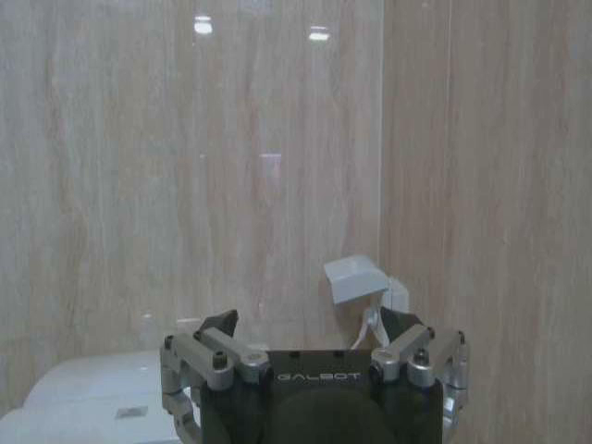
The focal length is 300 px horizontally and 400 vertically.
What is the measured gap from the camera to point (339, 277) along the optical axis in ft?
1.935

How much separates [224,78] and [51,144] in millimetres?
372

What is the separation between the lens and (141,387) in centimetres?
49.6

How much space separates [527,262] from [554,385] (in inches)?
3.71

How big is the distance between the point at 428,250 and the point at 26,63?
2.710 ft

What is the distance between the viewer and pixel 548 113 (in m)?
0.304

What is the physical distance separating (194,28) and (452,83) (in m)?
0.513

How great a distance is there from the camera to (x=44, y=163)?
0.624 m

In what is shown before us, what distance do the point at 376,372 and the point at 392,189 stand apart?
55.4 cm

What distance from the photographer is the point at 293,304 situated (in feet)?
2.336

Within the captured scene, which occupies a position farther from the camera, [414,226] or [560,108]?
[414,226]

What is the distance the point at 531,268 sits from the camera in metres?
0.322

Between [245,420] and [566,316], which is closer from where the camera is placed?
[245,420]

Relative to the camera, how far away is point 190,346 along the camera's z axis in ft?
0.477

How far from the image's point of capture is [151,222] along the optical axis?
0.659 meters

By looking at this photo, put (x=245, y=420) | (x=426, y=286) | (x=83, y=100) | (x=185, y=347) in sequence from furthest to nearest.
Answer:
(x=83, y=100) → (x=426, y=286) → (x=185, y=347) → (x=245, y=420)

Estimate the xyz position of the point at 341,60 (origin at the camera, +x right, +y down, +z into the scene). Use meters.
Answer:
(0.099, -0.278, 0.682)

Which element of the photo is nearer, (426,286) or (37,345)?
(426,286)

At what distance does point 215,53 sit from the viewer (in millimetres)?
647

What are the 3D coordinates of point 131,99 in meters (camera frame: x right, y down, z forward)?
(-0.352, -0.197, 0.634)

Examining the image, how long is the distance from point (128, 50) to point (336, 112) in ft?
1.488

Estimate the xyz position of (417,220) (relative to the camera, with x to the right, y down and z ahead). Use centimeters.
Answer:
(22.0, -0.5, 55.3)

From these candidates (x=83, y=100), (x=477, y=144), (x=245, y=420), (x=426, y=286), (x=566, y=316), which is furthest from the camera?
(x=83, y=100)
